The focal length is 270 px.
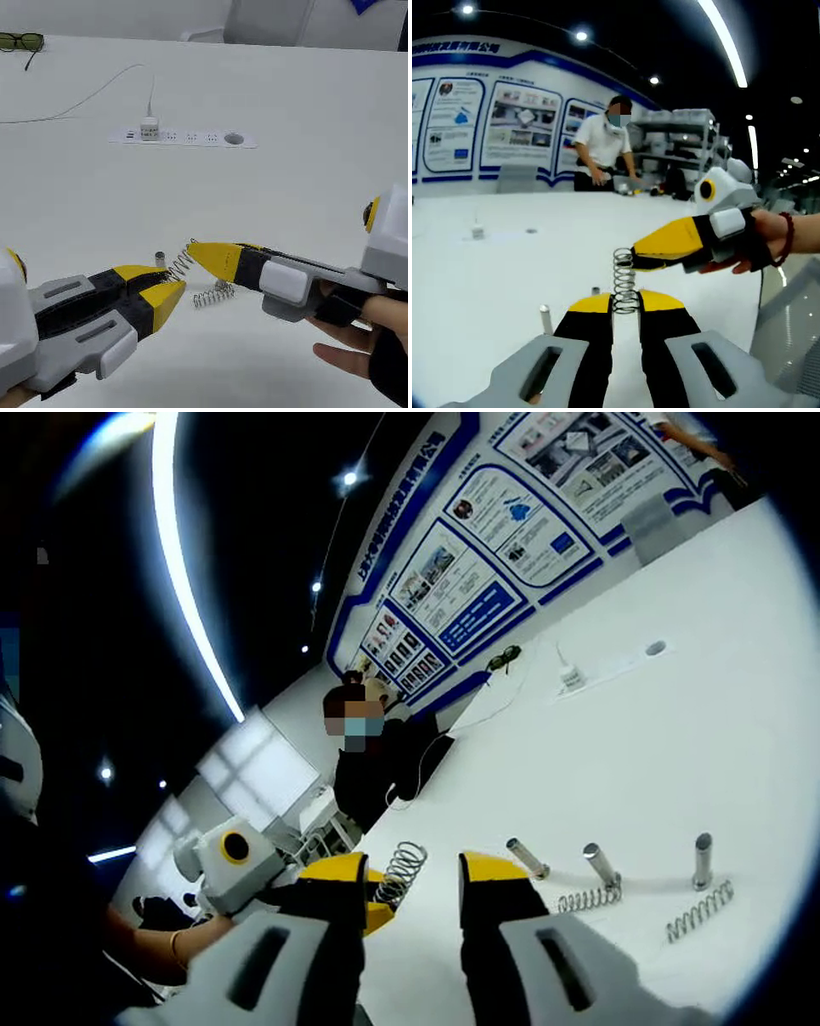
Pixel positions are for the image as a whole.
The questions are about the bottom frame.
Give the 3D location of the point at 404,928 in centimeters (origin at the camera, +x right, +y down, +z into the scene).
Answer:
(-1.2, 25.7, 27.7)

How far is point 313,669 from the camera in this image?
492.7 centimetres

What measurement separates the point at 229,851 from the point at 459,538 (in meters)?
2.48

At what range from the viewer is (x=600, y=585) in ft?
4.76

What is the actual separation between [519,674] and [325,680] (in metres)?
4.72

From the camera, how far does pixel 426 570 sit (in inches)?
91.09

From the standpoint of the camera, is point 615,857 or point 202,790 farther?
point 202,790

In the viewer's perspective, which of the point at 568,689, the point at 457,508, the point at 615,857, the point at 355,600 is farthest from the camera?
the point at 355,600

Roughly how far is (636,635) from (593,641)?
0.15 m

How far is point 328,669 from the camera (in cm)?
504.1

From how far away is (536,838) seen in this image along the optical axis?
9.99 inches

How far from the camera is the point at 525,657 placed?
888mm

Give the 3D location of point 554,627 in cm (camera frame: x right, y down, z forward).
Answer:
(52.9, -38.3, 87.3)

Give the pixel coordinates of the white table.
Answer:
(717, 731)

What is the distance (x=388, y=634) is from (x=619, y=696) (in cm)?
328.6

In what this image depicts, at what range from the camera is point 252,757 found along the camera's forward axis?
406.5 cm

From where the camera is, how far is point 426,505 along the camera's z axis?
174.2cm

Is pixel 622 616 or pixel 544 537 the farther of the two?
pixel 544 537
